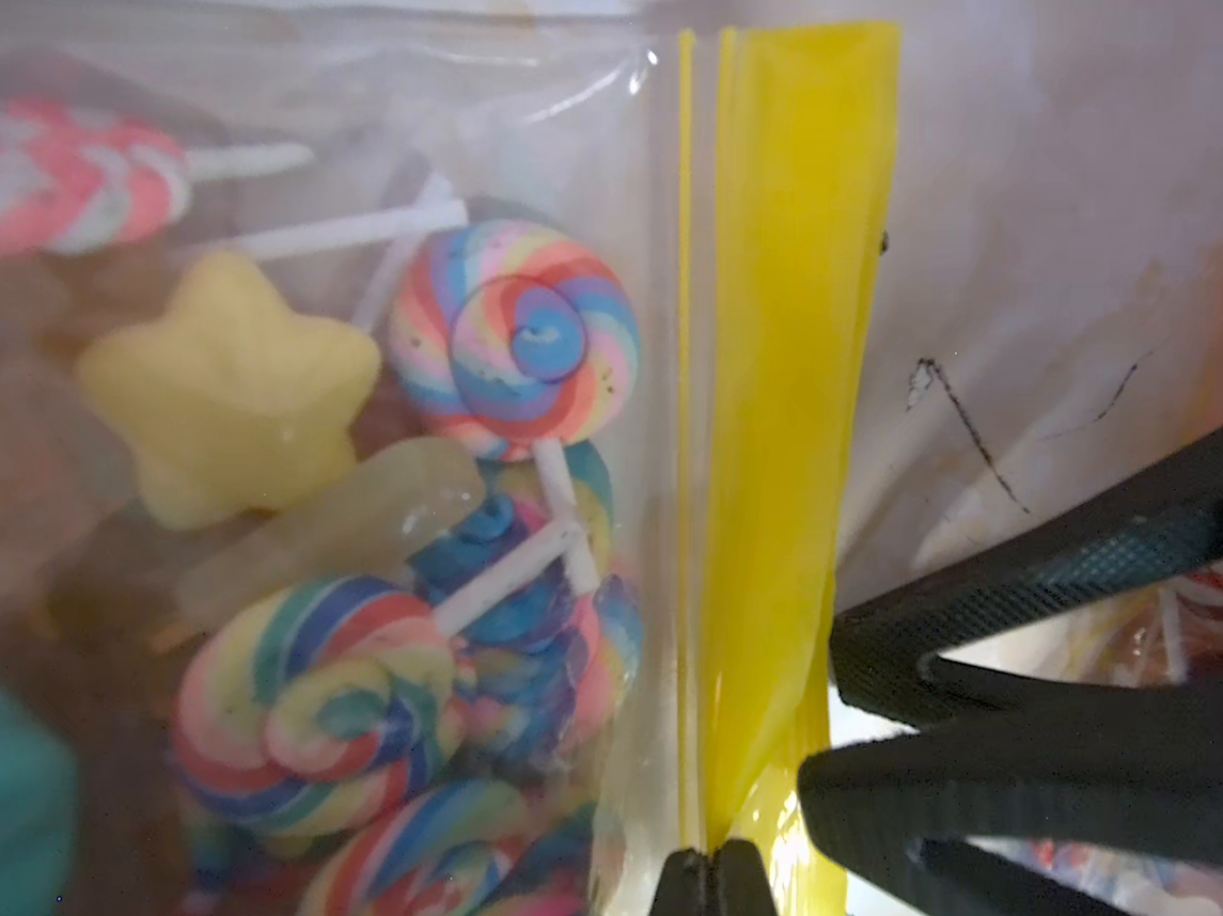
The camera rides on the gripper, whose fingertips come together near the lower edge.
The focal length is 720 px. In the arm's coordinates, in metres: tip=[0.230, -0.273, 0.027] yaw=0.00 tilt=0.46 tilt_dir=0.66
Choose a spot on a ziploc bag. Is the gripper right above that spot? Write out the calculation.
Ziploc bag: at (642, 153)
Spot straight below the gripper: (661, 825)
Gap right in the image ~ -0.002 m
Gap up in the image ~ 0.089 m
Image right, in the arm's axes = (cos(yaw), sin(yaw)) = (cos(0.00), sin(0.00)) = (1.000, 0.000)
Image up, in the arm's axes = (-sin(yaw), cos(yaw)) = (0.000, 1.000)
Move = gap right * image right + gap up * image up = -0.002 * (1.000, 0.000) + 0.089 * (0.000, 1.000) = (-0.002, 0.089) m
New position = tip + move = (0.230, -0.273) + (-0.002, 0.089) = (0.228, -0.184) m
Distance to move = sqrt((-0.002)**2 + 0.089**2) = 0.089 m
Lined up (within 0.02 m)? 0.089 >= 0.02, so no
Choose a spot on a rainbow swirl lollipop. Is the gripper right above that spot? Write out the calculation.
Rainbow swirl lollipop: at (519, 340)
Spot straight below the gripper: (661, 825)
Gap right in the image ~ -0.019 m
Gap up in the image ~ 0.068 m
Image right, in the arm's axes = (cos(yaw), sin(yaw)) = (cos(0.00), sin(0.00)) = (1.000, 0.000)
Image up, in the arm's axes = (-sin(yaw), cos(yaw)) = (0.000, 1.000)
Move = gap right * image right + gap up * image up = -0.019 * (1.000, 0.000) + 0.068 * (0.000, 1.000) = (-0.019, 0.068) m
New position = tip + move = (0.230, -0.273) + (-0.019, 0.068) = (0.211, -0.205) m
Distance to move = sqrt((-0.019)**2 + 0.068**2) = 0.071 m
Lined up (within 0.02 m)? 0.071 >= 0.02, so no
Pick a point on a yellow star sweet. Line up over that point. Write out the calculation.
Yellow star sweet: at (231, 398)
Spot straight below the gripper: (661, 825)
Gap right in the image ~ -0.047 m
Gap up in the image ~ 0.063 m
Image right, in the arm's axes = (cos(yaw), sin(yaw)) = (cos(0.00), sin(0.00)) = (1.000, 0.000)
Image up, in the arm's axes = (-sin(yaw), cos(yaw)) = (0.000, 1.000)
Move = gap right * image right + gap up * image up = -0.047 * (1.000, 0.000) + 0.063 * (0.000, 1.000) = (-0.047, 0.063) m
New position = tip + move = (0.230, -0.273) + (-0.047, 0.063) = (0.183, -0.210) m
Distance to move = sqrt((-0.047)**2 + 0.063**2) = 0.079 m
Lined up already (within 0.02 m)? 0.079 >= 0.02, so no
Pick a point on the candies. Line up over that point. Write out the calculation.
Candies: at (354, 537)
Spot straight below the gripper: (661, 825)
Gap right in the image ~ -0.037 m
Gap up in the image ~ 0.049 m
Image right, in the arm's axes = (cos(yaw), sin(yaw)) = (cos(0.00), sin(0.00)) = (1.000, 0.000)
Image up, in the arm's axes = (-sin(yaw), cos(yaw)) = (0.000, 1.000)
Move = gap right * image right + gap up * image up = -0.037 * (1.000, 0.000) + 0.049 * (0.000, 1.000) = (-0.037, 0.049) m
New position = tip + move = (0.230, -0.273) + (-0.037, 0.049) = (0.193, -0.224) m
Distance to move = sqrt((-0.037)**2 + 0.049**2) = 0.061 m
Lined up already (within 0.02 m)? 0.061 >= 0.02, so no
